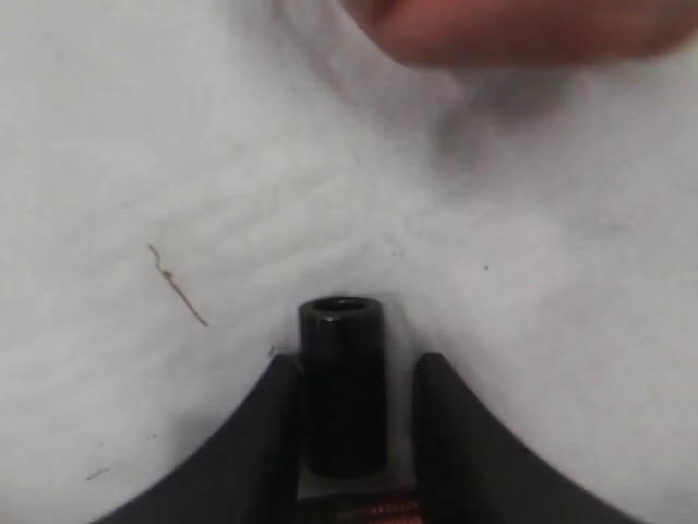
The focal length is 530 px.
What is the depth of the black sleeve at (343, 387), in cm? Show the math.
True size ~ 3.5 cm
Edge pixels: (341, 296), (346, 478)
Apparent size = sqrt((346 - 341)**2 + (478 - 296)**2) = 182 px
Depth = focal length * true size / apparent size = 530 * 3.5 / 182 = 10.2 cm
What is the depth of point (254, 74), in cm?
11.0
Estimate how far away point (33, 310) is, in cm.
11.8
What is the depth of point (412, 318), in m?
0.12
